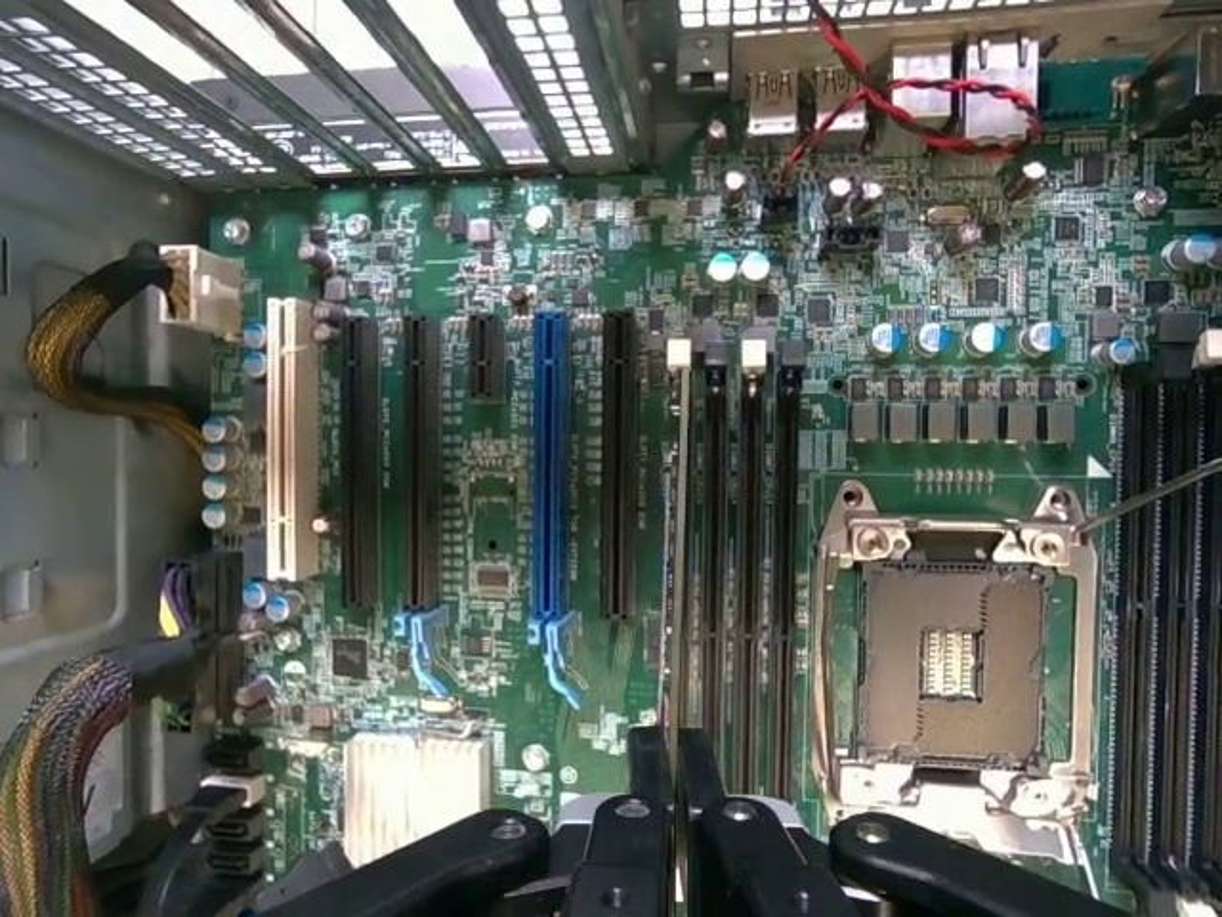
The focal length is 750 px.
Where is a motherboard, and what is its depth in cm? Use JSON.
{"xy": [583, 459], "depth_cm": 22.9}
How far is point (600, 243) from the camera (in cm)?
22.7
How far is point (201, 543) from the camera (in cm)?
24.8
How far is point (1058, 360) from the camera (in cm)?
20.9
